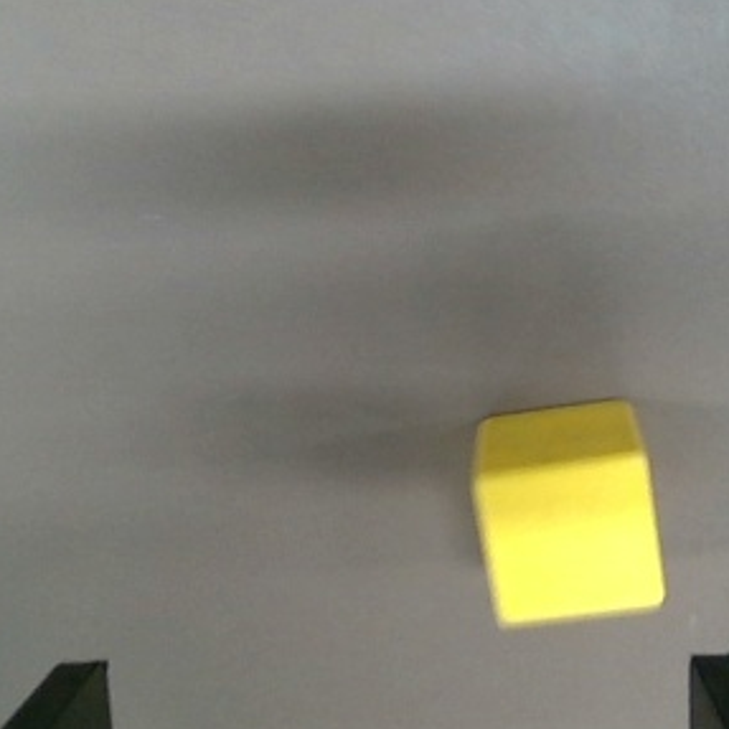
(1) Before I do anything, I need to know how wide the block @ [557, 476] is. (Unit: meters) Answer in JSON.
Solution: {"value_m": 0.048}
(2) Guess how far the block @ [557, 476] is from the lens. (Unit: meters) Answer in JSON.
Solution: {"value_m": 0.269}
